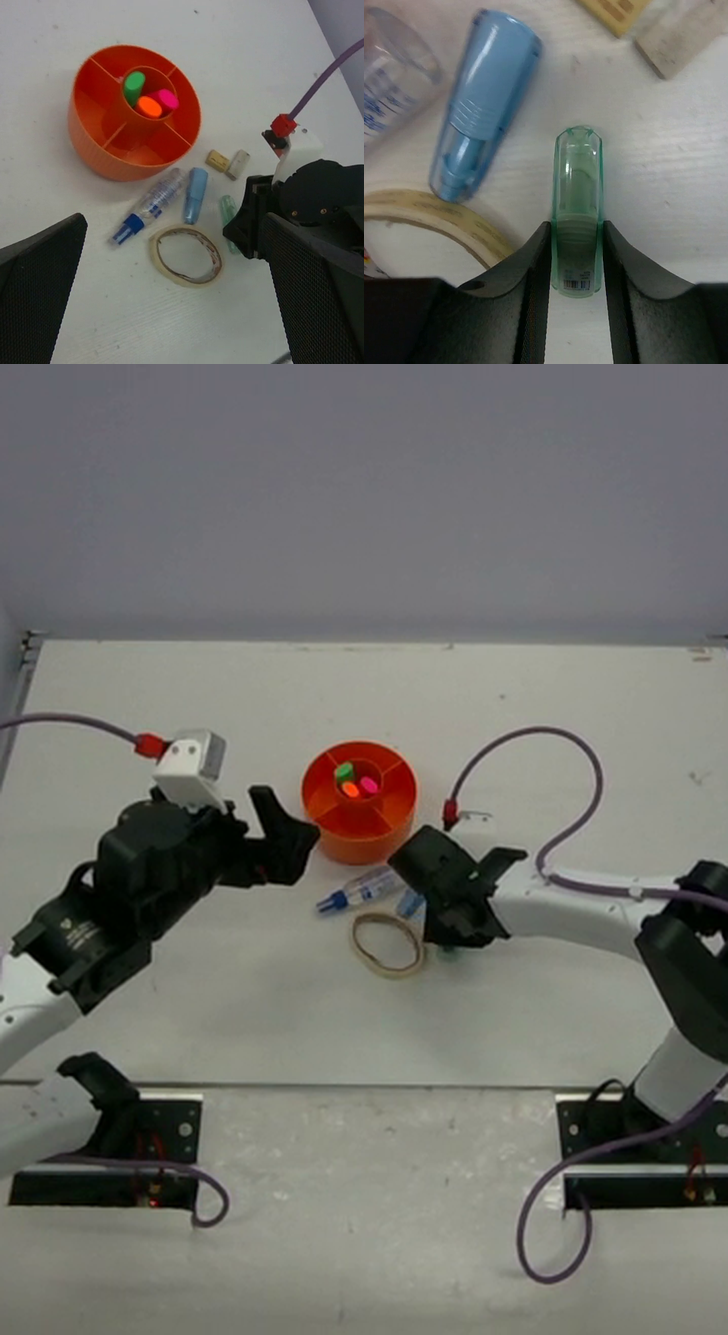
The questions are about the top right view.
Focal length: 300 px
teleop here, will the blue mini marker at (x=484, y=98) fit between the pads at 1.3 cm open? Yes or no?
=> No
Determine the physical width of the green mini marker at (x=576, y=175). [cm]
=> 2.2
